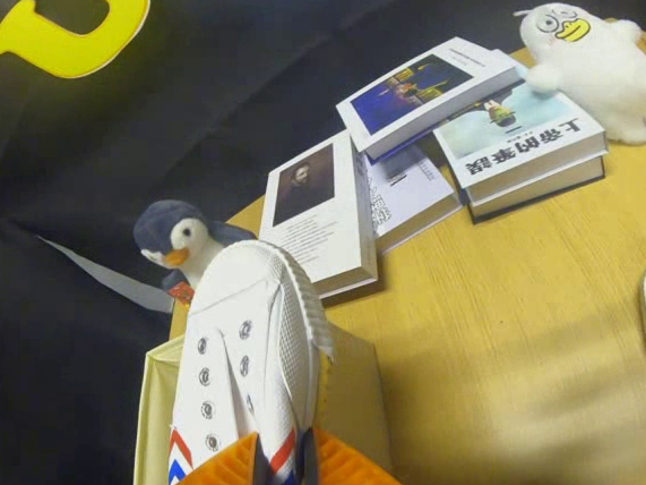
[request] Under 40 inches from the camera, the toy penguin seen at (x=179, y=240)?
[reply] Yep
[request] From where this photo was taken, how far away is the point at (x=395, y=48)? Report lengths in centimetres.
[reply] 60.6
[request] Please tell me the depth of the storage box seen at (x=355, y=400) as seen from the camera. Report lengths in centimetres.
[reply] 29.4
